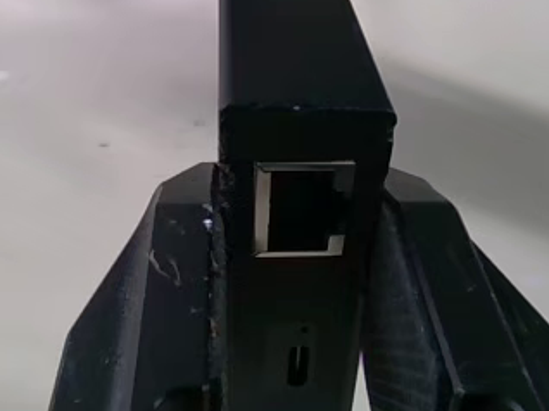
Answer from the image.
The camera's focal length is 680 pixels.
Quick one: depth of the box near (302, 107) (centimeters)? 7.9 cm
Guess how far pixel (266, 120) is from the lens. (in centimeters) 7.9 cm
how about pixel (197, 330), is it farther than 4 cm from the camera Yes
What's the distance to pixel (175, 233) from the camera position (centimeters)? 7.6 cm
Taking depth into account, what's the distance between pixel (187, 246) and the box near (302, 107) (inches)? 0.8 in
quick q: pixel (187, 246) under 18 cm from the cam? Yes
